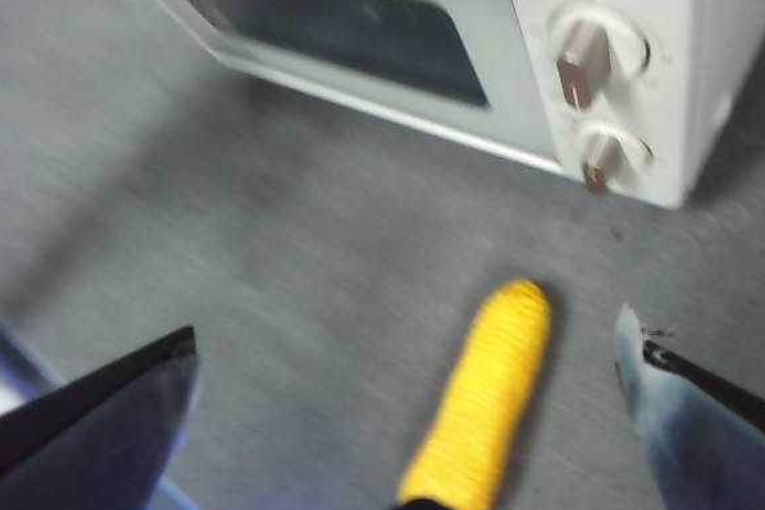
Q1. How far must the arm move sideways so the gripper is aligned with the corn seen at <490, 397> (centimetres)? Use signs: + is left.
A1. -3.9

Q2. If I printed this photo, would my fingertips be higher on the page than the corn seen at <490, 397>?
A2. yes

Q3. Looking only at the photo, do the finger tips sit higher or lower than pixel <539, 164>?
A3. lower

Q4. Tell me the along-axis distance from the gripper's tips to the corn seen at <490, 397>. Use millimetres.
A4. 137

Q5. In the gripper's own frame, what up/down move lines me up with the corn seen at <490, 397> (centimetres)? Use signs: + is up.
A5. -11.7

